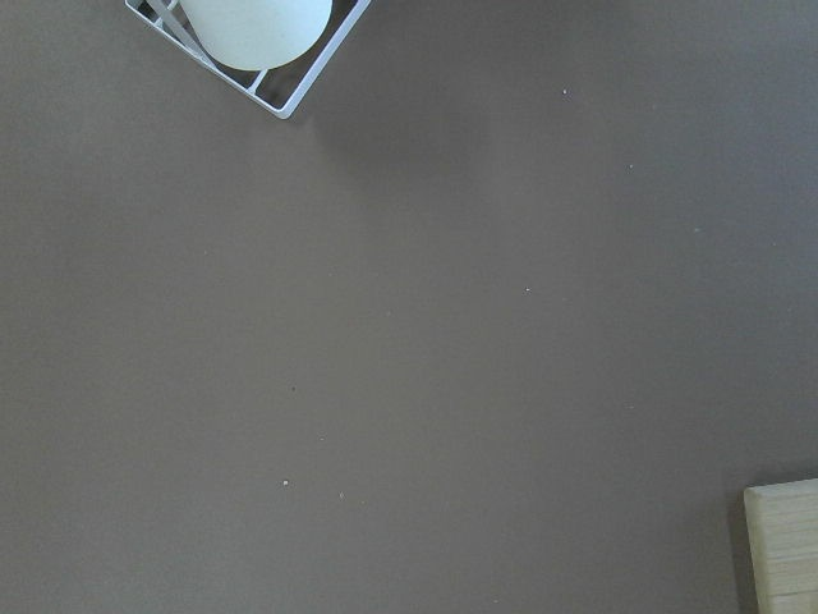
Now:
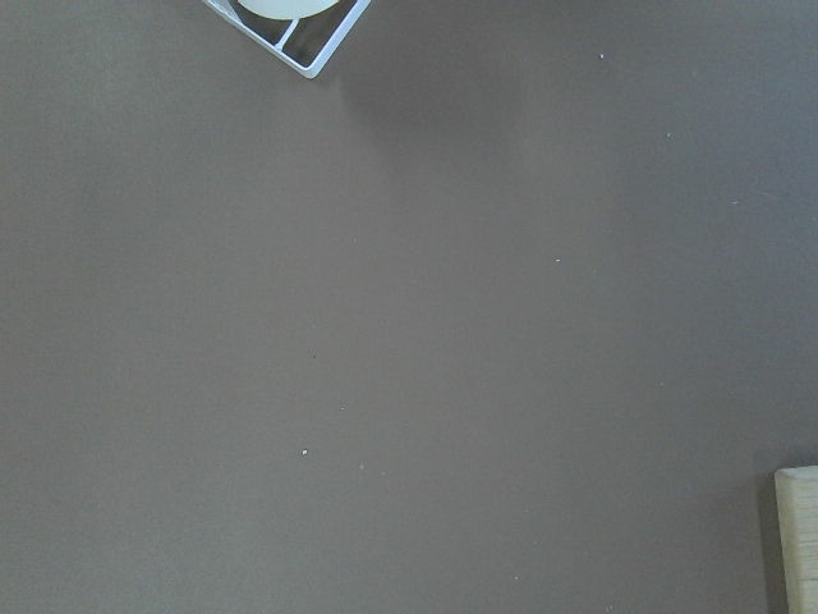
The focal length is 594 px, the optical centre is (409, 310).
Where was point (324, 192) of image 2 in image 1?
[299, 228]
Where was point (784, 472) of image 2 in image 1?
[752, 490]
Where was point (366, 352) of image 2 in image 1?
[344, 383]
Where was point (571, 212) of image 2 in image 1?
[539, 243]
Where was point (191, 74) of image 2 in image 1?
[167, 117]
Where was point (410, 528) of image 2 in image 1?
[391, 555]
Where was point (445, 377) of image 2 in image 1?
[421, 406]
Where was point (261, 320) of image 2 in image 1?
[240, 354]
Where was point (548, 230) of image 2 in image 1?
[518, 261]
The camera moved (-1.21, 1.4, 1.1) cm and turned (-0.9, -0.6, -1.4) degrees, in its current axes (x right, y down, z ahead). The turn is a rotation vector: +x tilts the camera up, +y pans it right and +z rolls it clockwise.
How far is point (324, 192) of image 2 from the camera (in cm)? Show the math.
Match in image 1: (299, 228)
Lens distortion: small
Without the rotation = (299, 228) rotated by (0.9, 0.6, 1.4) degrees = (307, 216)
Parallax in y = 216 - 192 = 24 px
Pixels from centre = 216 - 310 = -94 px
Depth = (focal length * move down - pixels from centre * move ahead) / parallax = (594 * 1.4 - (-94) * 1.1) / 24 = (831.6 - (-103.4)) / 24 = 935 / 24 = 39.0 cm
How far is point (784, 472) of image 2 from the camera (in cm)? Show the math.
Match in image 1: (752, 490)
Lens distortion: small
Without the rotation = (752, 490) rotated by (0.9, 0.6, 1.4) degrees = (754, 489)
Parallax in x = 754 - 784 = -30 px
Pixels from centre = 754 - 409 = 345 px
Depth = (focal length * move right - pixels from centre * move ahead) / parallax = (594 * (-1.21) - 345 * 1.1) / (-30) = (-718.74 - 379.5) / (-30) = -1098.24 / (-30) = 36.6 cm
